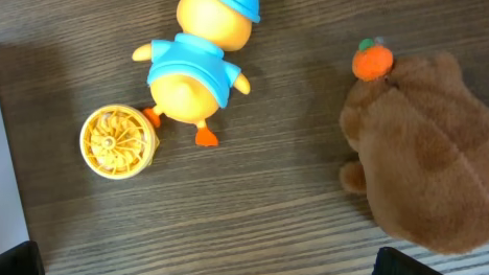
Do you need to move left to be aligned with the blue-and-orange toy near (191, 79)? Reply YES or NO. YES.
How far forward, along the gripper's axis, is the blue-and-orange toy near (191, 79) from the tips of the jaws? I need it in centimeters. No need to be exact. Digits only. 13
